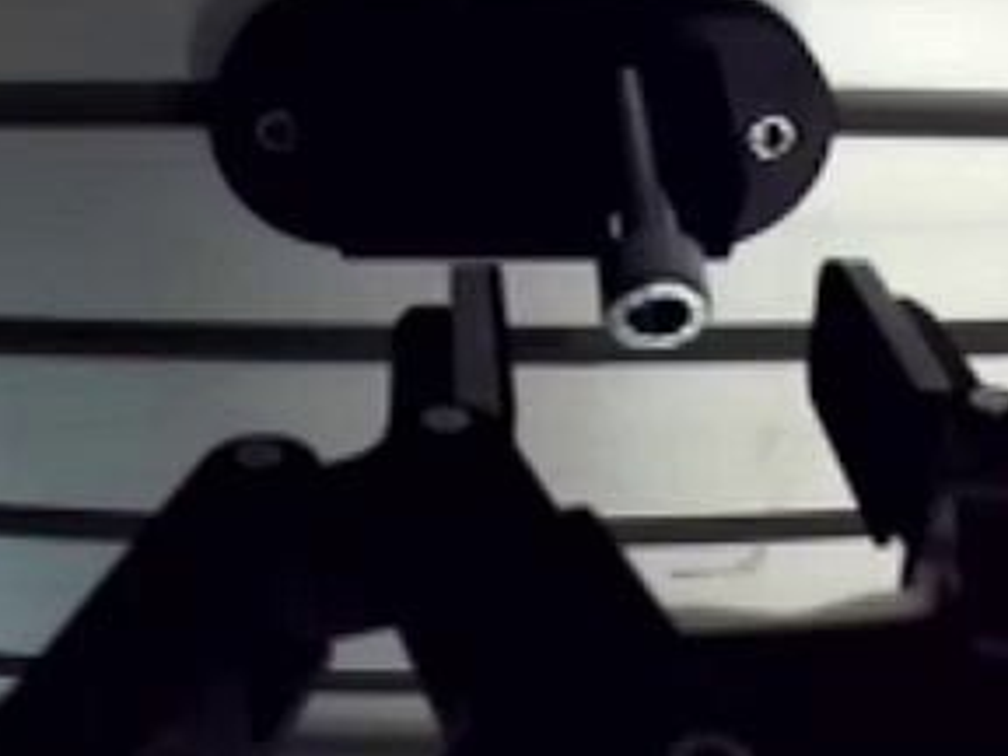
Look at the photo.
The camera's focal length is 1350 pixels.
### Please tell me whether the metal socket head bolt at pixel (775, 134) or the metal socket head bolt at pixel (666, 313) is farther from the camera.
metal socket head bolt at pixel (775, 134)

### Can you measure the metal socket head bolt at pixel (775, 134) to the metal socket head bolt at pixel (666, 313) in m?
0.049

